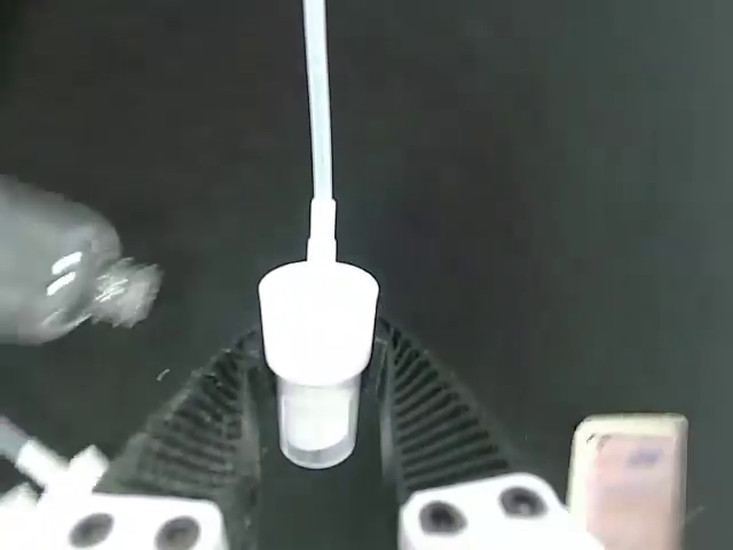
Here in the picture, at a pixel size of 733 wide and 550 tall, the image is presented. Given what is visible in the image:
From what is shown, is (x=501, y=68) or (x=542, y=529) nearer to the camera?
(x=542, y=529)

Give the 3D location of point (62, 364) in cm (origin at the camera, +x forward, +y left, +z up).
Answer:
(19.7, 11.2, -3.6)

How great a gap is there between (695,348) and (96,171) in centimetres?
34.0

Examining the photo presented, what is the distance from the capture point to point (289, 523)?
8.95 inches

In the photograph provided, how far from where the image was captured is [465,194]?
0.261 meters

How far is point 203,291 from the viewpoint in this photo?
0.709 ft

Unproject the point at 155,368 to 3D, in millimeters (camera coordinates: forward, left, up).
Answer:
(210, 82, -40)

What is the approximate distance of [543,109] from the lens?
0.913 ft

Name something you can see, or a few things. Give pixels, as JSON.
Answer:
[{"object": "blurred bottle", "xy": [63, 275]}]

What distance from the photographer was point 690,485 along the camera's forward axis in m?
0.316

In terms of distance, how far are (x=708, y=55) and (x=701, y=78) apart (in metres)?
0.017

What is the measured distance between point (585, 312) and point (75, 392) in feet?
0.825

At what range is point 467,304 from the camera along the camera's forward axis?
0.859ft

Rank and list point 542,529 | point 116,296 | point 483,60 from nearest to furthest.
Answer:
point 542,529 < point 116,296 < point 483,60

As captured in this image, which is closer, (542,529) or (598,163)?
(542,529)

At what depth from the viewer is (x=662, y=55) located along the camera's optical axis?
0.309 metres

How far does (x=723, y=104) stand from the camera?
0.328 m

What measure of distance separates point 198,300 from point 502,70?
0.189 metres
